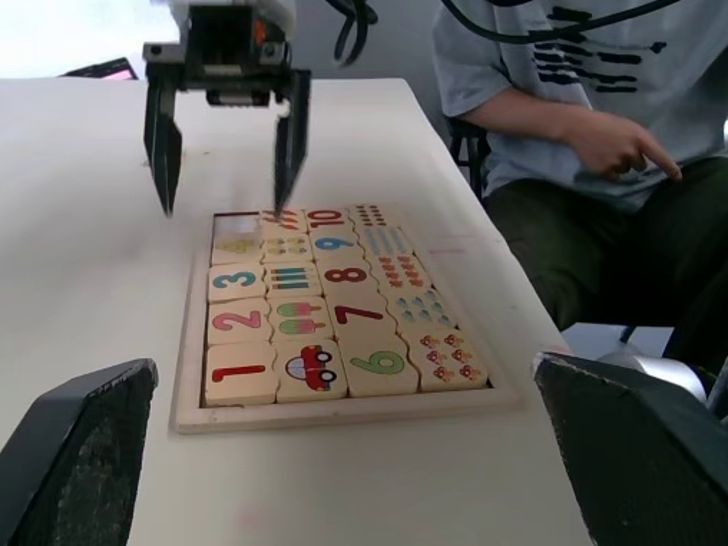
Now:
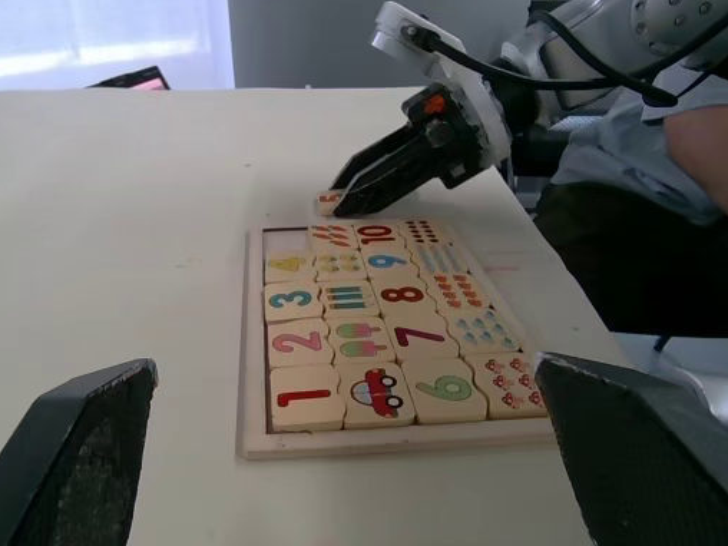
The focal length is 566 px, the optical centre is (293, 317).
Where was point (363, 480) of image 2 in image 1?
[291, 451]
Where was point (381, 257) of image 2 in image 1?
[329, 239]
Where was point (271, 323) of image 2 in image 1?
[213, 302]
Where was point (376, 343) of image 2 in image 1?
[315, 321]
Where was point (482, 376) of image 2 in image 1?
[416, 351]
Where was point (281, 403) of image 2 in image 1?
[216, 378]
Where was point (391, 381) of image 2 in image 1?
[327, 357]
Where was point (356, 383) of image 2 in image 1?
[291, 359]
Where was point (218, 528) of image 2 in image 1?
[143, 498]
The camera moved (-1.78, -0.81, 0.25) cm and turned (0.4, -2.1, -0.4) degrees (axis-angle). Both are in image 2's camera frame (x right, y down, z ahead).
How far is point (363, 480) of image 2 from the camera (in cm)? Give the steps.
Same point in image 1: (291, 451)
Lens distortion: small
With the camera's turn undone = (291, 451) rotated by (-0.4, 2.1, 0.4) degrees = (311, 455)
Shift in x = 311 - 363 = -52 px
Pixels from centre = 311 - 293 = 18 px
Depth = (focal length * move right - pixels from centre * move ahead) / shift = (566 * (-1.78) - 18 * 0.25) / (-52) = (-1007.48 - 4.5) / (-52) = -1011.98 / (-52) = 19.5 cm
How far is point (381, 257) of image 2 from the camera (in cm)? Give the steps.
Same point in image 1: (329, 239)
Lens distortion: small
With the camera's turn undone = (329, 239) rotated by (-0.4, 2.1, 0.4) degrees = (350, 243)
Shift in x = 350 - 381 = -31 px
Pixels from centre = 350 - 293 = 57 px
Depth = (focal length * move right - pixels from centre * move ahead) / shift = (566 * (-1.78) - 57 * 0.25) / (-31) = (-1007.48 - 14.25) / (-31) = -1021.73 / (-31) = 33.0 cm
